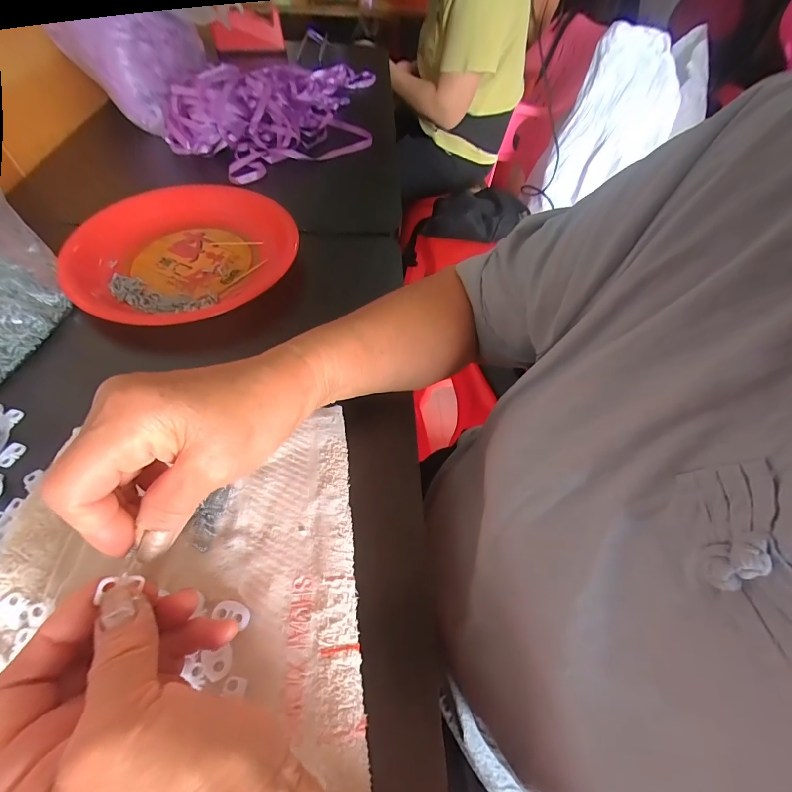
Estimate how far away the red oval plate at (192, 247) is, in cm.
41.1
